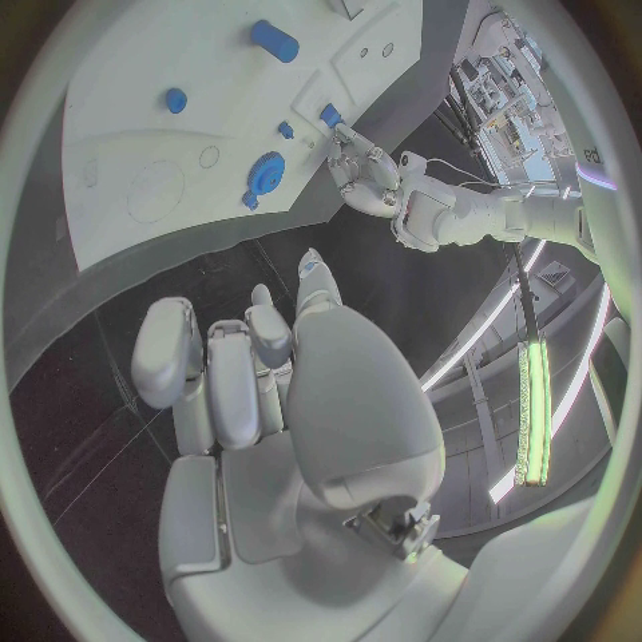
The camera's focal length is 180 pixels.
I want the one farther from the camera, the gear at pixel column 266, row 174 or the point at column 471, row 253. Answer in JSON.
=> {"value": "point at column 471, row 253"}
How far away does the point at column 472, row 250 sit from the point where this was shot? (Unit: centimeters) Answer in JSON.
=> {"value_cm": 75.1}
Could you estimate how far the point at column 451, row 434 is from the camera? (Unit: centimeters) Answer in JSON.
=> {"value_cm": 197.7}
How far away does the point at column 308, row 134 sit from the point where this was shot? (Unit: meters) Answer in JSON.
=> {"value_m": 0.223}
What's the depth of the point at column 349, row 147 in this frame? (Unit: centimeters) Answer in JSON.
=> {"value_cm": 23.7}
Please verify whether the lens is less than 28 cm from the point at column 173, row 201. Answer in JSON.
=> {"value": true}
